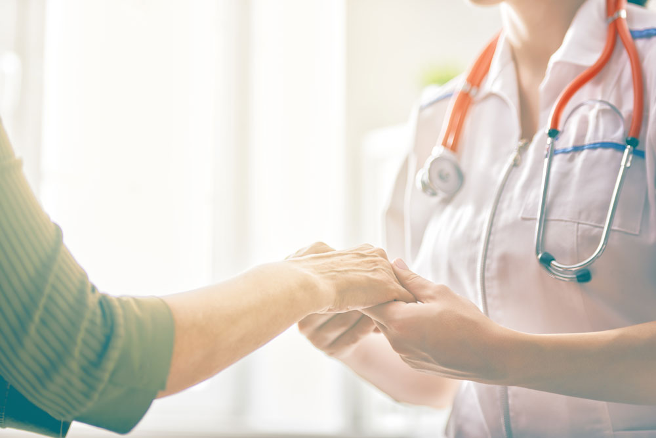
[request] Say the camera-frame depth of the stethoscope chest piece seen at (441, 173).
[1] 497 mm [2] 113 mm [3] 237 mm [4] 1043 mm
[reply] [4]
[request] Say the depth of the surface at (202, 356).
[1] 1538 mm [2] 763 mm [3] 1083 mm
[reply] [2]
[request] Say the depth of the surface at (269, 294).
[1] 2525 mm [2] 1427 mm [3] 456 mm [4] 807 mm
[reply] [4]
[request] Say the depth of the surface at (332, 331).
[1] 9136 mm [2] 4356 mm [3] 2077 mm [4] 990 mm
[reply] [4]
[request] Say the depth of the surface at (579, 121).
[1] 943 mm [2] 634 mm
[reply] [1]
